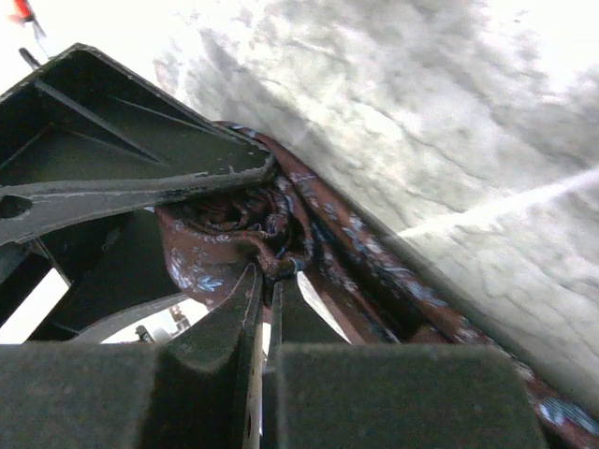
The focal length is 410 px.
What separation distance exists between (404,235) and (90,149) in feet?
0.341

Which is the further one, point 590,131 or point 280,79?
point 280,79

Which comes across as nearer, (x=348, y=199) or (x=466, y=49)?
(x=466, y=49)

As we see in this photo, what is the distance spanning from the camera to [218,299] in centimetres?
14.3

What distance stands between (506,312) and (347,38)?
0.239ft

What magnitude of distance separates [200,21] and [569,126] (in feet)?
0.420

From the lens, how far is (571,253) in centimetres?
7.4

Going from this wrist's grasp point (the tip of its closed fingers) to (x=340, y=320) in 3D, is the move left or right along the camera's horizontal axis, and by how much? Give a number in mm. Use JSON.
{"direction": "right", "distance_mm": 24}

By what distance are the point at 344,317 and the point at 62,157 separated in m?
0.108

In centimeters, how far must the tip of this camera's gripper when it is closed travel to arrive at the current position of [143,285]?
7.0

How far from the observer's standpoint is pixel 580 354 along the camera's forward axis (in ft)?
0.275

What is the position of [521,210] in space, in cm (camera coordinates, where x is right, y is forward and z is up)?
(4.2, 7.8, 0.3)

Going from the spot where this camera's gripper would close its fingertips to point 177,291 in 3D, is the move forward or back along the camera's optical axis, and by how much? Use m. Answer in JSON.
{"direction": "forward", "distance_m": 0.032}

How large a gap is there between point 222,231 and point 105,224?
8.8 centimetres

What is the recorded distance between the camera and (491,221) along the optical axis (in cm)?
8.5

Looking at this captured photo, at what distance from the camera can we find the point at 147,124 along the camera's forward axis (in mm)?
141

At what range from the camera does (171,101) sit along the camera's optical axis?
141 millimetres

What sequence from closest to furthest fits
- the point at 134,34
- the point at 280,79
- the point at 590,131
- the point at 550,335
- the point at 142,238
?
1. the point at 590,131
2. the point at 550,335
3. the point at 280,79
4. the point at 142,238
5. the point at 134,34

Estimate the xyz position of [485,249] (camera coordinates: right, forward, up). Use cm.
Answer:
(4.1, 9.1, -0.5)

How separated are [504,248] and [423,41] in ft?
0.148

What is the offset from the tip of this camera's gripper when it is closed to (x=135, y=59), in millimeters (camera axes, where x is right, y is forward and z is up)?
(-89, 91, 117)

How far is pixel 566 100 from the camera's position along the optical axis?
0.062 meters

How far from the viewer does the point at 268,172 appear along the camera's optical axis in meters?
0.137

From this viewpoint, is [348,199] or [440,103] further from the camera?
[348,199]

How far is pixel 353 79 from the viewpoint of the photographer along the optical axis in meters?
0.098

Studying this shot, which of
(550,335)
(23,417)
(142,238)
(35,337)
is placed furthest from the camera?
(142,238)

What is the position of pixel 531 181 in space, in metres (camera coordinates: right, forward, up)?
(0.042, 0.074, 0.008)
